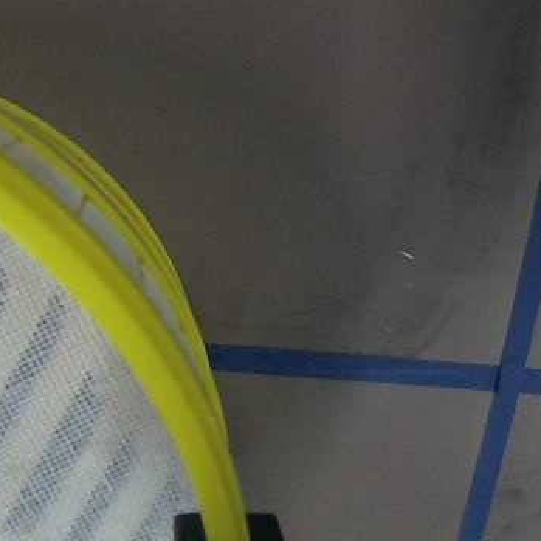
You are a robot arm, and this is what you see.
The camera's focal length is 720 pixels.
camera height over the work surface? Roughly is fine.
0.23 metres
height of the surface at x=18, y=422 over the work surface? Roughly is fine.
0.09 metres
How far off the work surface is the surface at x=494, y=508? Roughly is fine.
0.00 metres
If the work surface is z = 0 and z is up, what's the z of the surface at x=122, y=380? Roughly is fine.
0.10 metres
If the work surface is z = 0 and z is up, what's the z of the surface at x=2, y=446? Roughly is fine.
0.09 metres
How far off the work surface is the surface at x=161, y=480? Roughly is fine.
0.10 metres
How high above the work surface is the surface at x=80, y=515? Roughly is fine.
0.09 metres
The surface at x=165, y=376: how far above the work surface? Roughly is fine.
0.13 metres
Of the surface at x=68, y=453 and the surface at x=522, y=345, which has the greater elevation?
the surface at x=68, y=453
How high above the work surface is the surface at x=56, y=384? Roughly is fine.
0.09 metres
